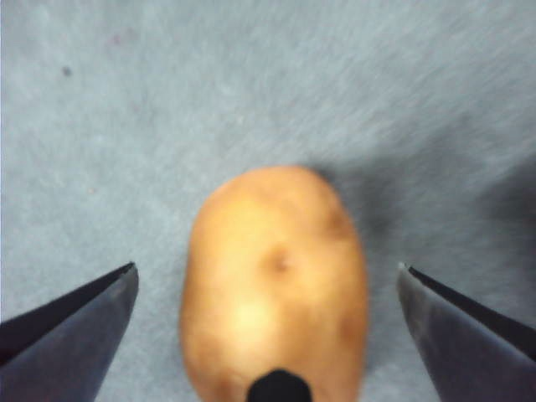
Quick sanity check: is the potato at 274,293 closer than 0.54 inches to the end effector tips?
No.
